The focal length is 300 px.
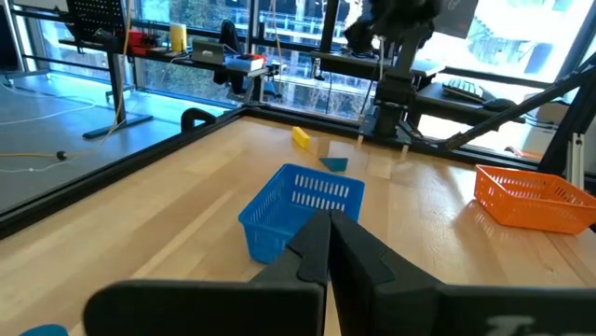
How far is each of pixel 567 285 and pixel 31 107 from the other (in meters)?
4.192

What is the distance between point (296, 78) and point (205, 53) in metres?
1.617

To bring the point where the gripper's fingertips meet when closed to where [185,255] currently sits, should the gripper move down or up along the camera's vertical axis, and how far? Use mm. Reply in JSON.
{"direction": "down", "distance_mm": 75}

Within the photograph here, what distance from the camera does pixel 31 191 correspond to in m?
1.808

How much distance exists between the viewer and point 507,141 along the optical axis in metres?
3.022

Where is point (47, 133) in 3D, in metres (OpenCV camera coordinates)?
(-2.186, -0.317, 2.576)

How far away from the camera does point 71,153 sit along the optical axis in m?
2.310

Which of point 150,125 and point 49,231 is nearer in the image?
point 49,231

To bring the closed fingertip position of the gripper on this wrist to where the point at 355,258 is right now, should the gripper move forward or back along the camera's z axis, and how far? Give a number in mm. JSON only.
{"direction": "back", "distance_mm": 40}

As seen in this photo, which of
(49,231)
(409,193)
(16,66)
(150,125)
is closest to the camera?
(49,231)

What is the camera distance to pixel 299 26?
3.448 meters

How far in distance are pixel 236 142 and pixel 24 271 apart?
0.415m

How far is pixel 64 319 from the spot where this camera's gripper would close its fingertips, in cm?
26.2

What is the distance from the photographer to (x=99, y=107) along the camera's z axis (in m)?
3.390

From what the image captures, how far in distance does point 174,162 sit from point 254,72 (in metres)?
1.750

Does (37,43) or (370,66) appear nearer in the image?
(370,66)

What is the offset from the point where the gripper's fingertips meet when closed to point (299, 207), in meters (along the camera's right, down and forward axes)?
(-0.012, 0.034, 0.327)

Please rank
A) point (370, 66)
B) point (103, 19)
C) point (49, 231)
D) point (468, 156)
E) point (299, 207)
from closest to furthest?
point (49, 231), point (299, 207), point (468, 156), point (370, 66), point (103, 19)

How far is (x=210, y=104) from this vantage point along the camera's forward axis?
3.751 m

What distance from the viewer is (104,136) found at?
8.901 ft

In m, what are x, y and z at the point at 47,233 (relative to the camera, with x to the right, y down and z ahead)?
(-0.277, 0.069, 0.325)

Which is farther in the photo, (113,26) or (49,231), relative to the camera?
(113,26)

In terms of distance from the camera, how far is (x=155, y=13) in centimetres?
360.3

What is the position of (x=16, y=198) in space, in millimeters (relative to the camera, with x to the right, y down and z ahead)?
(-1653, 161, 1732)

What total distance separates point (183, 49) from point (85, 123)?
4.681 ft

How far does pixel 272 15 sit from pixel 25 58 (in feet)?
9.894

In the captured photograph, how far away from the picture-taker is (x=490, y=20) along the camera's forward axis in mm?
2999
